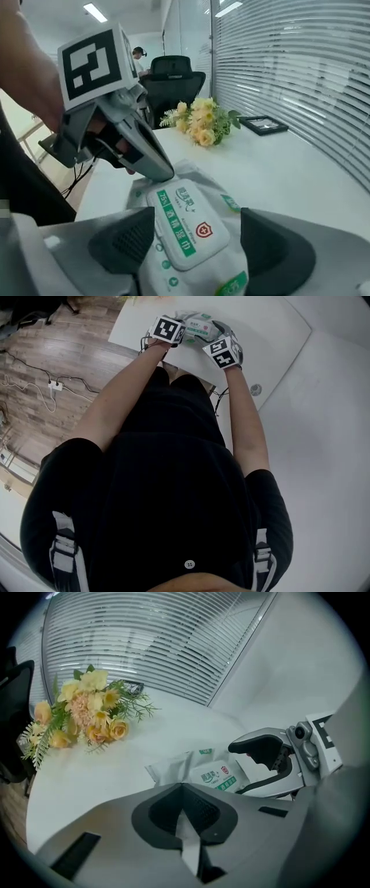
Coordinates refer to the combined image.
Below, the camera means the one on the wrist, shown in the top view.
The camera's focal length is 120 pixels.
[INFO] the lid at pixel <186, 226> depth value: 11.2 cm
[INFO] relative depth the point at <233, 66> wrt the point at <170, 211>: 48.9 cm
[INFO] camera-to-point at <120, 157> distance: 13.0 cm
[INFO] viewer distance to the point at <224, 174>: 21.8 cm
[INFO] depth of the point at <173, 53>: 231.6 cm
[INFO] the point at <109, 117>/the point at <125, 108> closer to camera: The point at <109, 117>
